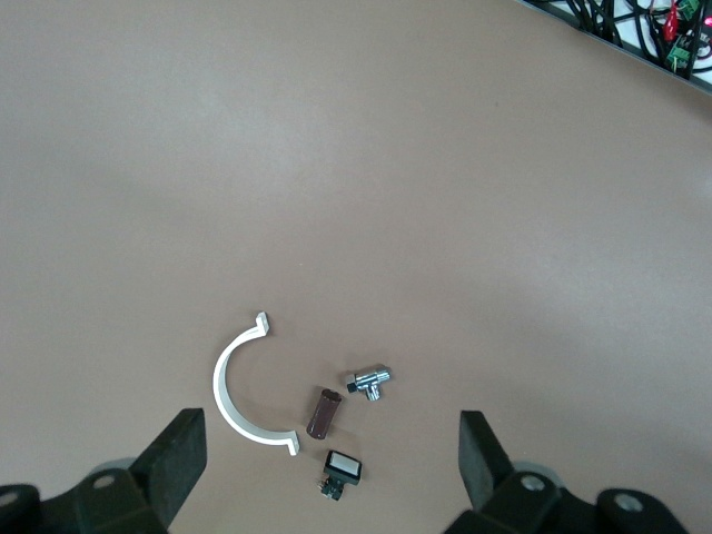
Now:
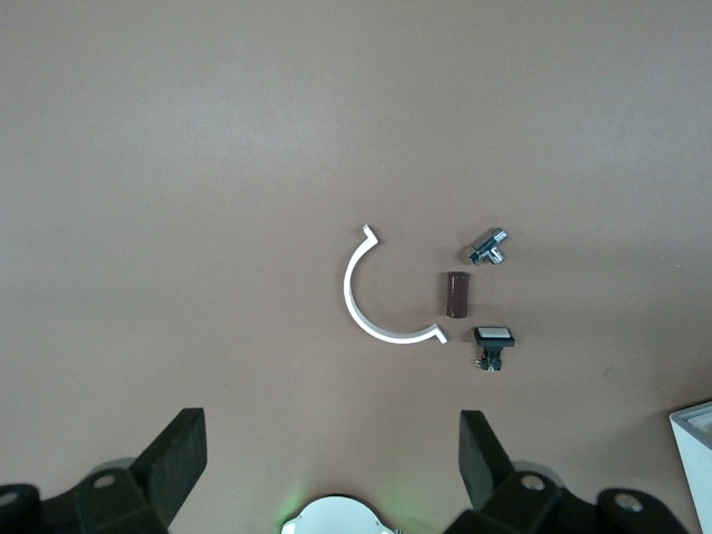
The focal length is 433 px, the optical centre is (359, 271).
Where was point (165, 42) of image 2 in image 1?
[139, 62]
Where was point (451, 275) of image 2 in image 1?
[324, 393]
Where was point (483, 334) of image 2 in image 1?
[333, 462]
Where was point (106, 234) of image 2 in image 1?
[2, 212]
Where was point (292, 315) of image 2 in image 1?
[158, 367]
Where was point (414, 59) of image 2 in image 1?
[367, 181]
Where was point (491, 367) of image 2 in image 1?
[330, 495]
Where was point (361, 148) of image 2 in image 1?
[286, 240]
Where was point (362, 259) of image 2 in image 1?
[247, 343]
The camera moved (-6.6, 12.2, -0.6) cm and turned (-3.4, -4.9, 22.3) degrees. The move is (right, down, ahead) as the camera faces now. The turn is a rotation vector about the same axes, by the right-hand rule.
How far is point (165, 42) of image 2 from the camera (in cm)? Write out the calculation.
Match in image 1: (139, 62)
Lens distortion: small
With the camera's turn undone = (139, 62) rotated by (3.4, 4.9, -22.3) degrees = (113, 132)
Disparity in y = 132 − 42 = 90 px
Pixels from centre = 132 − 271 = -139 px
Depth = (focal length × move down − pixels from centre × move ahead) / disparity = (433 × 12.2 − (-139) × (-0.6)) / 90 = (5282.6 − 83.4) / 90 = 5199.2 / 90 = 57.8 cm
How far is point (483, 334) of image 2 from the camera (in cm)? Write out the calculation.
Match in image 1: (333, 462)
Lens distortion: small
With the camera's turn undone = (333, 462) rotated by (3.4, 4.9, -22.3) degrees = (438, 422)
Disparity in y = 422 − 334 = 88 px
Pixels from centre = 422 − 271 = 151 px
Depth = (focal length × move down − pixels from centre × move ahead) / disparity = (433 × 12.2 − 151 × (-0.6)) / 88 = (5282.6 − (-90.6)) / 88 = 5373.2 / 88 = 61.1 cm
